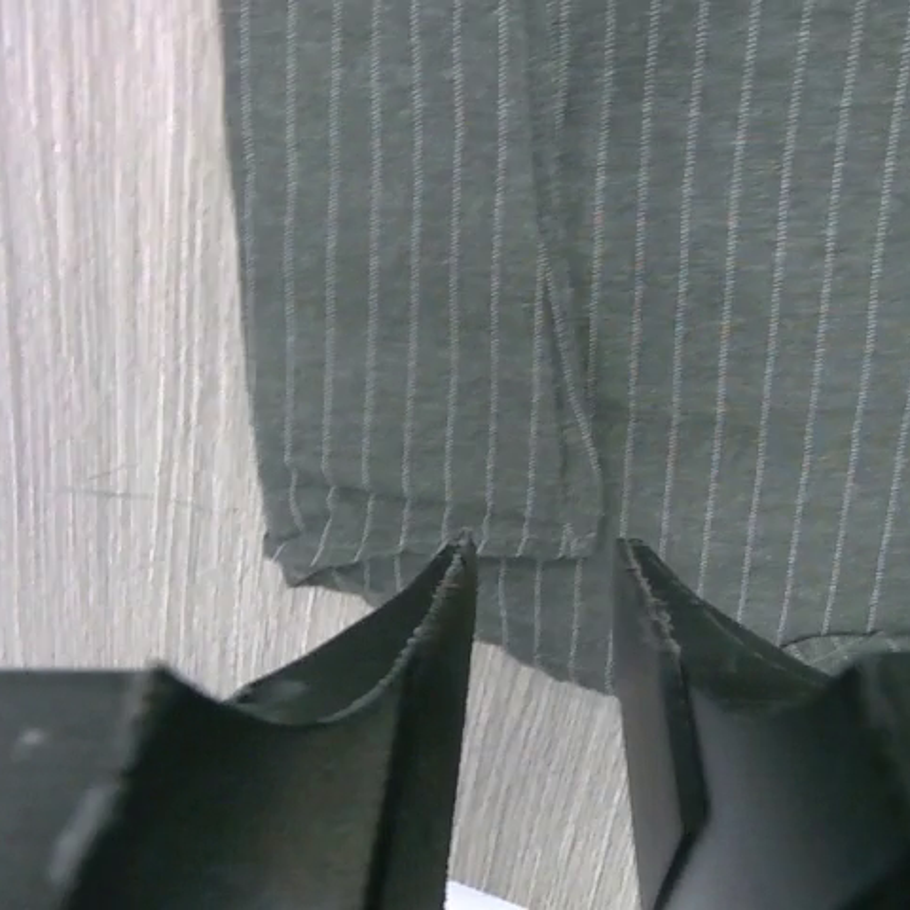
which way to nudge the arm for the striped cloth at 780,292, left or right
right
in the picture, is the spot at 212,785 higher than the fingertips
no
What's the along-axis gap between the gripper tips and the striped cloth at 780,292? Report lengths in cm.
6.9
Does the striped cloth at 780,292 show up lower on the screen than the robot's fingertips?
no
